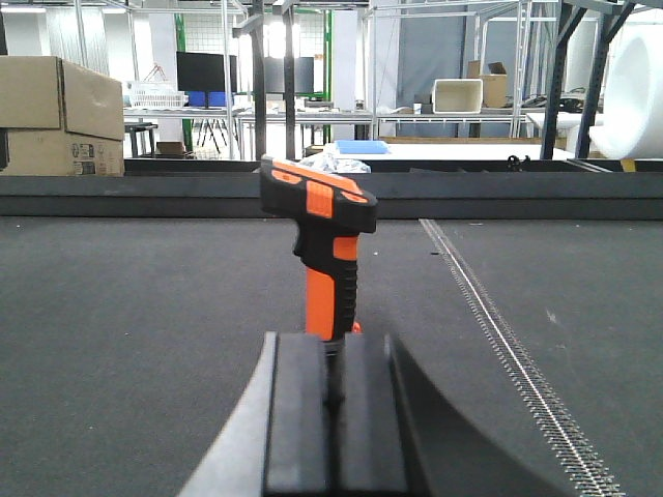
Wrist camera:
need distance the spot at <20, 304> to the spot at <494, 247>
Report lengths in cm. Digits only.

65.6

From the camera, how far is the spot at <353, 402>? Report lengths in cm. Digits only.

9.0

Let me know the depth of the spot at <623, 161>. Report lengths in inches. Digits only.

62.7

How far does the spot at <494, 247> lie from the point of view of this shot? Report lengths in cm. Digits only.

81.5

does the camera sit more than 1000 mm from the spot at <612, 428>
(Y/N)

N.

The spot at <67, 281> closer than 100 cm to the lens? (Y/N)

Y.

